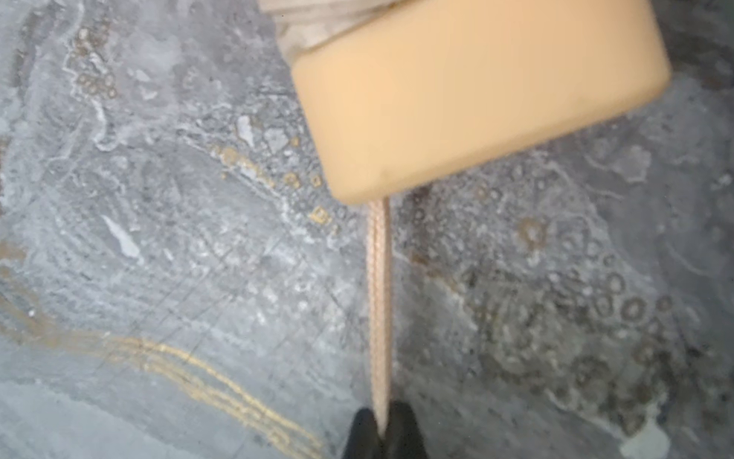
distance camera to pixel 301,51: 68 mm.
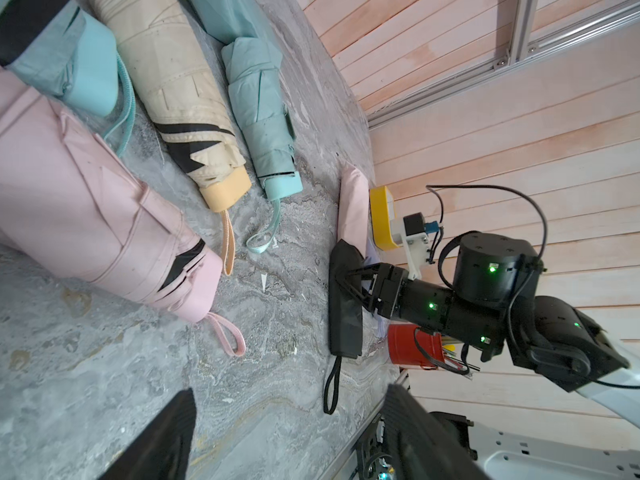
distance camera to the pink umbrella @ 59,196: 106 mm.
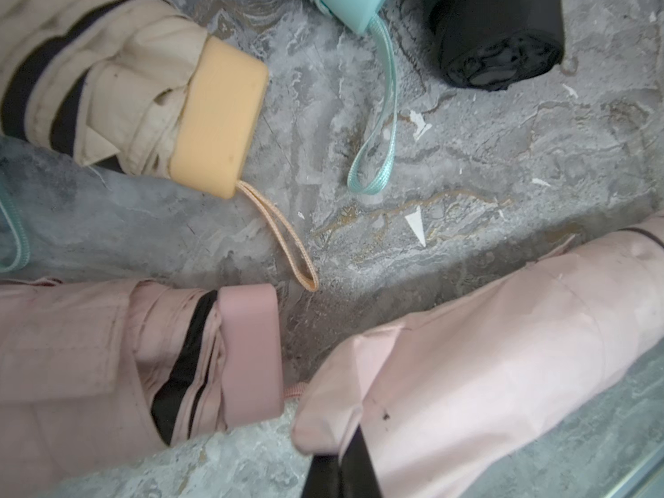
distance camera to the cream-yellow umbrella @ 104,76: 94 mm.
